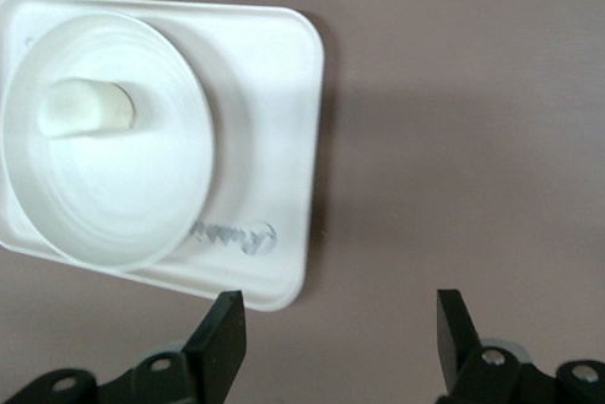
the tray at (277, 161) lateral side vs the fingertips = left
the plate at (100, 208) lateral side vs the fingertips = left
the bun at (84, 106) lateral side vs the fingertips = left
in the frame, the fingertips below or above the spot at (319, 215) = below
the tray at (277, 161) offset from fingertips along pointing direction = 19.0 centimeters
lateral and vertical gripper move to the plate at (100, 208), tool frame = 21.2 centimeters to the left, 2.6 centimeters down
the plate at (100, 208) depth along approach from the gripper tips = 22.8 centimeters
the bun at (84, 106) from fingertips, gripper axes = 19.4 centimeters to the left, 6.1 centimeters up, 18.5 centimeters forward
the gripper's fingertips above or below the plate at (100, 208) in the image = below
